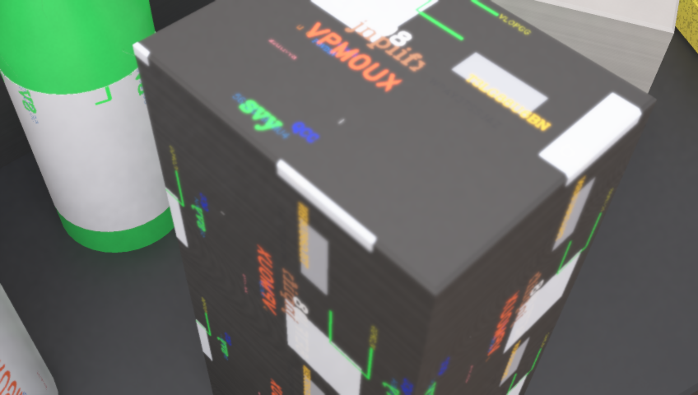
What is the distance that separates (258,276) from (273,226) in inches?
1.10

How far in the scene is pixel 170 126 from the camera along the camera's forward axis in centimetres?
18.2

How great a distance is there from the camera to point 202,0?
0.403 m

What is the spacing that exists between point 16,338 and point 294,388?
0.311 feet

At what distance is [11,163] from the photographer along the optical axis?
0.375 meters

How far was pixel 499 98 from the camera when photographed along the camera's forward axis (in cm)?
16.4

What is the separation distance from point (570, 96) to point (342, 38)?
0.162 ft

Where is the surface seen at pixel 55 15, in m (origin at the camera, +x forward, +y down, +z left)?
(0.256, -0.058, 0.093)

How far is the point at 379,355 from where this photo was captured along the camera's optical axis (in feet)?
0.544

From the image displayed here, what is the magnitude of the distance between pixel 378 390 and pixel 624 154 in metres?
0.074

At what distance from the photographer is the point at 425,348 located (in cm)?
14.9

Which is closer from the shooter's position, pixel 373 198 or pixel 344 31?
pixel 373 198

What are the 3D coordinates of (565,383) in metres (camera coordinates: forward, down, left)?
(0.313, 0.072, -0.084)

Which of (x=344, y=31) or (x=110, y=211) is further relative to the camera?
(x=110, y=211)

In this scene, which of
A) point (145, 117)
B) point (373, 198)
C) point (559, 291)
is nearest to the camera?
point (373, 198)

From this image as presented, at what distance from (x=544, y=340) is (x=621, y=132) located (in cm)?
9.5

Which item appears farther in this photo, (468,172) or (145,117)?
(145,117)

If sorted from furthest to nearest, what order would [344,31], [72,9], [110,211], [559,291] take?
[110,211], [72,9], [559,291], [344,31]

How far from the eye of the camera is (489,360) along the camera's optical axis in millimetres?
197

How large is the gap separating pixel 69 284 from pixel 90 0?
5.09 inches

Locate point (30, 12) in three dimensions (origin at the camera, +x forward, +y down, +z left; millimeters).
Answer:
(255, -58, 101)

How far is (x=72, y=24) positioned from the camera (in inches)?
10.16

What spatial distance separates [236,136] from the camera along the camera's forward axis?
15.8cm
